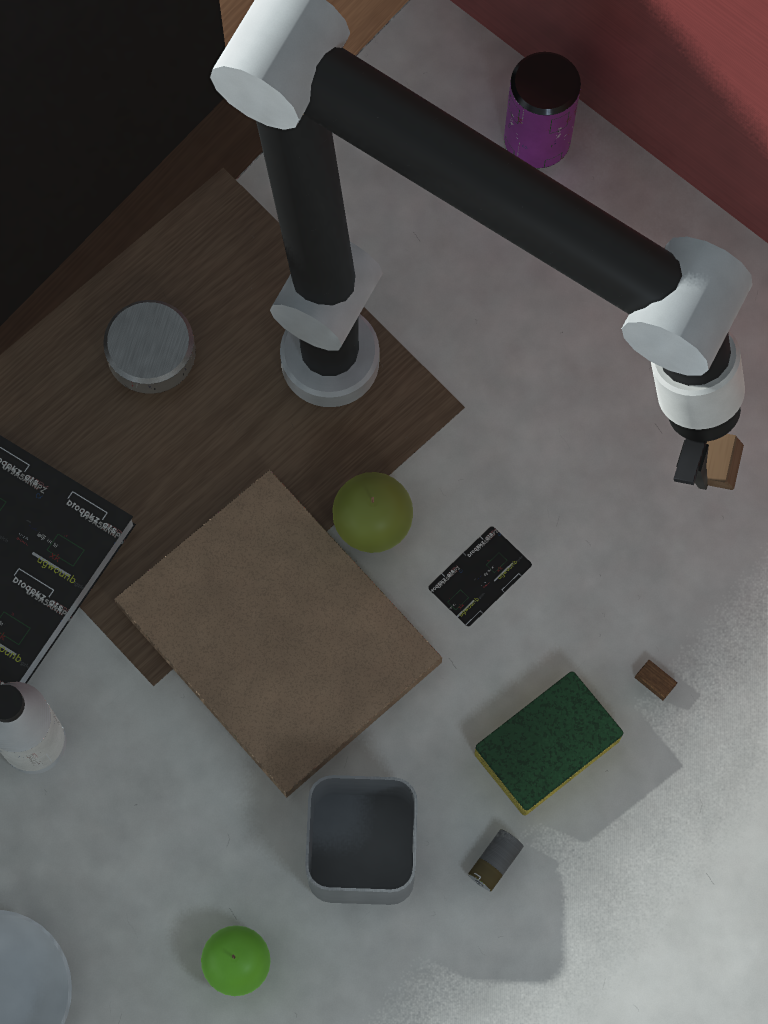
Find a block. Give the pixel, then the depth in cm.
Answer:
[656, 680], 207.5 cm

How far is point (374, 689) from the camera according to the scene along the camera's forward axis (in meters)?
2.061

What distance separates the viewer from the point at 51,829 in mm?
2048

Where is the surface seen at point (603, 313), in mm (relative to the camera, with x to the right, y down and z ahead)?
(212, -191, 2196)

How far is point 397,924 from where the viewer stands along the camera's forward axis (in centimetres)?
202.4

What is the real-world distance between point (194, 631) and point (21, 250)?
0.908m

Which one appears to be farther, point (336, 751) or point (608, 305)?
point (608, 305)

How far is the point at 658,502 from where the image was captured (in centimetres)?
214.0

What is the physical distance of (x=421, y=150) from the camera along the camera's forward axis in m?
1.628

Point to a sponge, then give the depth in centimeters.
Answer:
[548,743], 203.8 centimeters

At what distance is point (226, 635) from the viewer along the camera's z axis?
2.075m

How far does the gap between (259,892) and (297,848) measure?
0.169 feet

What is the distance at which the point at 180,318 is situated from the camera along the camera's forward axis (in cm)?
215.3

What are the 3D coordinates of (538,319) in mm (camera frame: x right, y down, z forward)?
(149, -185, 2194)

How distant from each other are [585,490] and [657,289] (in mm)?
490

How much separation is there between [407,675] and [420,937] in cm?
23.4

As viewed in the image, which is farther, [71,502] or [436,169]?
[71,502]

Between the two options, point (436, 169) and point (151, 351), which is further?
point (151, 351)

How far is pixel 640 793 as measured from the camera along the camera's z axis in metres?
2.060
